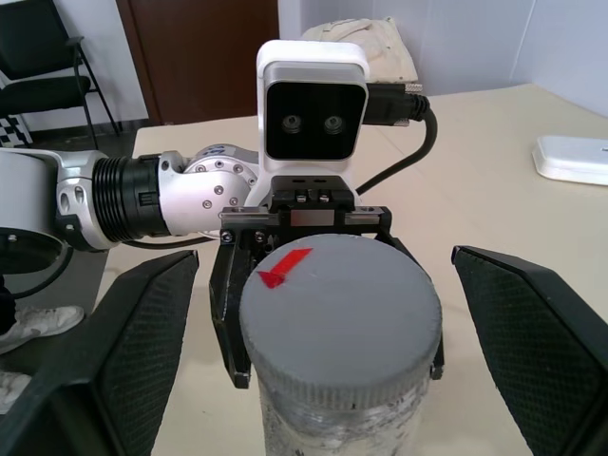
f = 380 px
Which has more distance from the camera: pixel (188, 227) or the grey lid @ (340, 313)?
Pixel (188, 227), I'd say.
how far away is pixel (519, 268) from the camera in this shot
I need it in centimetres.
7.7 centimetres, roughly.
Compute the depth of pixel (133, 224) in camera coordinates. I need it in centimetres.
It's about 24.8 centimetres away.
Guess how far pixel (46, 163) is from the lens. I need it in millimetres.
238 millimetres from the camera.
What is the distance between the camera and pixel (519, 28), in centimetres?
Maybe 74.9 centimetres.
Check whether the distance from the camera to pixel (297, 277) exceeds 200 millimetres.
No.
